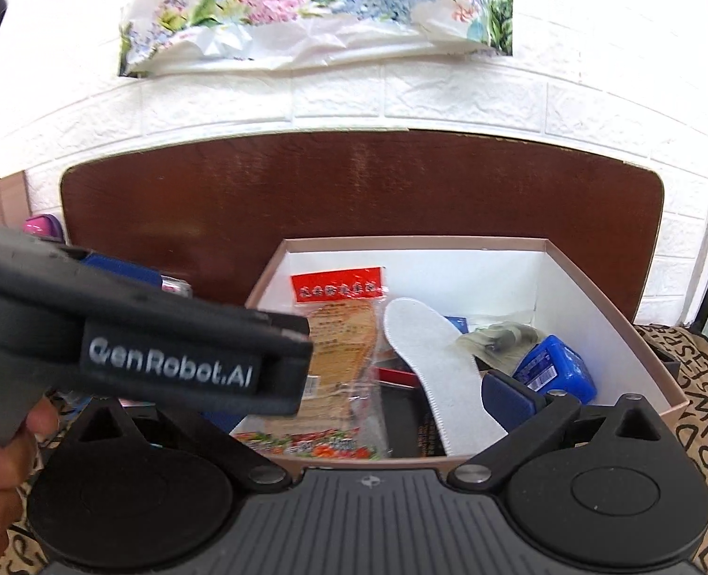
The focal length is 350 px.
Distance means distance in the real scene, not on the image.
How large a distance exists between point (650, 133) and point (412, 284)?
0.42 m

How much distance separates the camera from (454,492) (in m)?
0.05

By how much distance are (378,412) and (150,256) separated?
1.198ft

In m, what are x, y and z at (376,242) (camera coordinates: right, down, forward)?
(0.024, -0.049, 0.374)

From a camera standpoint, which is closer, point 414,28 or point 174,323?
point 174,323

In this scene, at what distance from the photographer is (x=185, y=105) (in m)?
0.35

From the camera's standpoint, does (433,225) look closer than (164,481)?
No

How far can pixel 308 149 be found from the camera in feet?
1.14

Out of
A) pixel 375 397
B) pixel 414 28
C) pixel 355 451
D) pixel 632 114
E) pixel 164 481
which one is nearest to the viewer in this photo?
pixel 164 481

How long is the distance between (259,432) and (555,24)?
1.728ft

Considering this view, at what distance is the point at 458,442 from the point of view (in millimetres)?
217

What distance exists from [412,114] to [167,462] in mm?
388

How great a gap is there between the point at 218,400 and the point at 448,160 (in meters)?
0.34

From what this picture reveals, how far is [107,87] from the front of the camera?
327 mm

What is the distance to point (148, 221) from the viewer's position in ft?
1.29

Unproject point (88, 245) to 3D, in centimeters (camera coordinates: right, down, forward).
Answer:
(-40.0, -6.3, 41.3)

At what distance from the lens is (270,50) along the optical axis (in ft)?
1.00

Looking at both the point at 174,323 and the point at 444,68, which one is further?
the point at 444,68

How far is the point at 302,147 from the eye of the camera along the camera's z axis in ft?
1.14

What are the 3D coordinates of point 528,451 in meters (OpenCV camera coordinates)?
(0.036, 0.035, 0.061)

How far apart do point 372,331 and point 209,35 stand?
1.217ft

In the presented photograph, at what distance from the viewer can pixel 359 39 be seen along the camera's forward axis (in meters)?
0.30

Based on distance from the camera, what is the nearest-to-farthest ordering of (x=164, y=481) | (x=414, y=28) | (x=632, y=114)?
(x=164, y=481) < (x=414, y=28) < (x=632, y=114)
